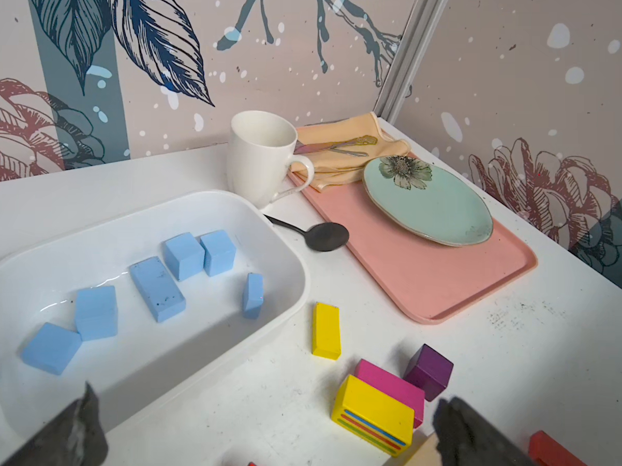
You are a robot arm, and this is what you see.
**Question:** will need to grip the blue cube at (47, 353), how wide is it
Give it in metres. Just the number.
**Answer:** 0.034

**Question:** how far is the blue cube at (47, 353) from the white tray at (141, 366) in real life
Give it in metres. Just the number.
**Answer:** 0.071

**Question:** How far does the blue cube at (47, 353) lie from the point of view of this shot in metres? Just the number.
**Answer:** 0.273

